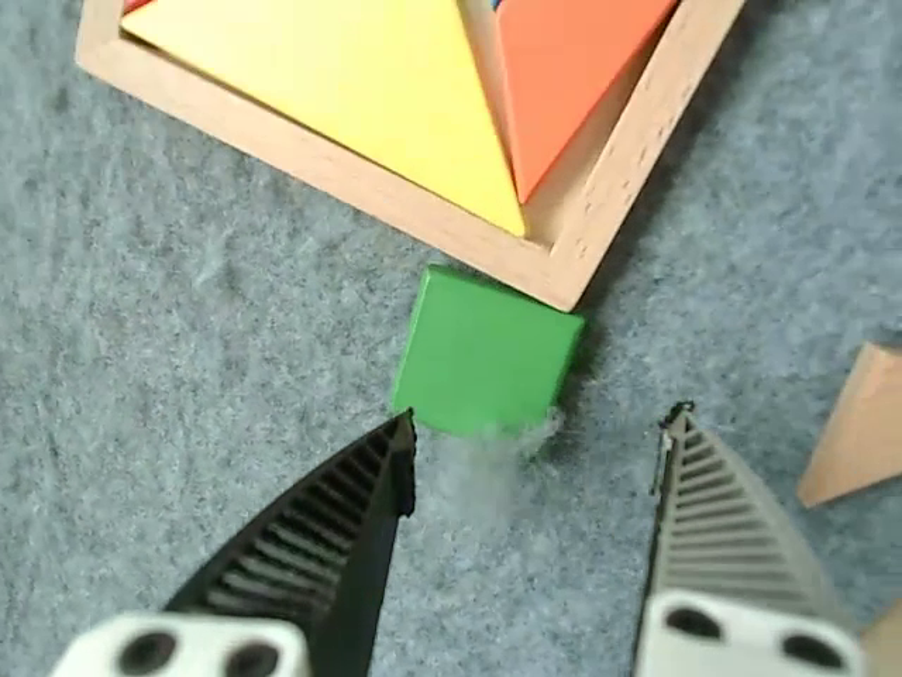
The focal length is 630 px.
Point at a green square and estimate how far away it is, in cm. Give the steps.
Position in the image: (486, 354)
Endpoints: (408, 339), (563, 382)
Span in the image = sqrt((563 - 408)**2 + (382 - 339)**2) = 161 px
Actual span ~ 3.4 cm
Depth = focal length * actual span / span in the image = 630 * 3.4 / 161 = 13.3 cm
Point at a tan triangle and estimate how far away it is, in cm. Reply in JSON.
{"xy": [860, 430], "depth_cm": 12.0}
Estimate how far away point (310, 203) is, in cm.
14.3
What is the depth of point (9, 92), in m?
0.153
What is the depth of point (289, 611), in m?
0.080
